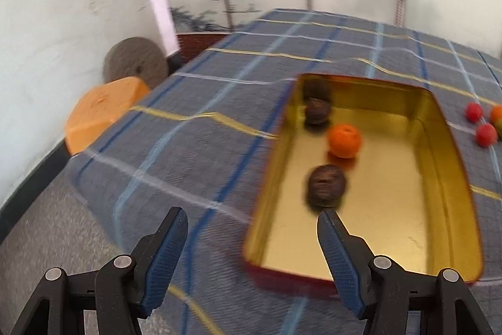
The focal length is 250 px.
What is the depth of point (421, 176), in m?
0.220
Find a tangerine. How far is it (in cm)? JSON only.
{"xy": [344, 141], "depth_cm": 23.8}
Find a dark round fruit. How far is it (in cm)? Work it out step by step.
Location: (327, 186)
Edges: (307, 186), (346, 186)
Size in the image = 346 - 307 = 39 px
Actual size ≈ 3.4 cm
Depth = focal length · actual size / size in the image = 250 · 3.4 / 39 = 21.8 cm
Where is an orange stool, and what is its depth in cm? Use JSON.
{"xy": [103, 118], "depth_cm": 67.5}
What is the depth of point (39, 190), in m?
1.077
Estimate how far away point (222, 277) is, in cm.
18.0
